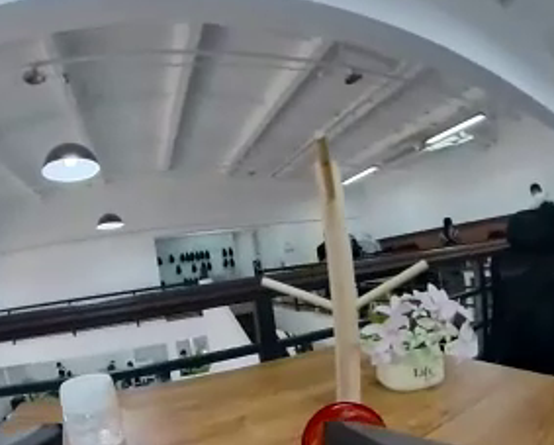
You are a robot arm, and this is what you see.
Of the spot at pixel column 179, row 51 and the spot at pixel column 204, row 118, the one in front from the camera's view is the spot at pixel column 179, row 51.
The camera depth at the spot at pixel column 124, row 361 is 6.24 metres.
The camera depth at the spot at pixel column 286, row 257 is 8.10 metres.
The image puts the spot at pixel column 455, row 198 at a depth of 6.38 metres.
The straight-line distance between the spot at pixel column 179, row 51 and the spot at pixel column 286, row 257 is 6.17 metres.
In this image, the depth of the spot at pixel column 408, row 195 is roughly 7.38 metres.
